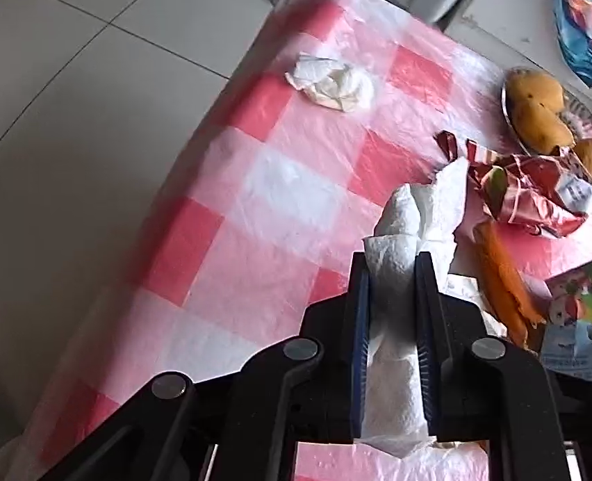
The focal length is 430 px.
Checking: how far is the spot at pixel <71, 84> from my camera right now?
1: 497 mm 2: 1037 mm 3: 1499 mm 4: 718 mm
4
For this image, determine the depth of the spot at pixel <297, 276>.
1: 226 mm 2: 402 mm
1
depth of the spot at pixel <425, 37>
1: 498 mm 2: 353 mm 3: 992 mm 4: 703 mm
2
Tell me how far into the scene the spot at pixel <225, 279> sits, measured from the camera.
1: 1661 mm 2: 213 mm 3: 838 mm 4: 423 mm
2
which one is more distant the spot at pixel <572, 51> or the spot at pixel <131, 153>
1: the spot at pixel <572, 51> 2: the spot at pixel <131, 153>
1
Tell me how far into the scene the spot at pixel <460, 303> sits, measured from the camera.
1: 202 mm 2: 99 mm 3: 142 mm
2
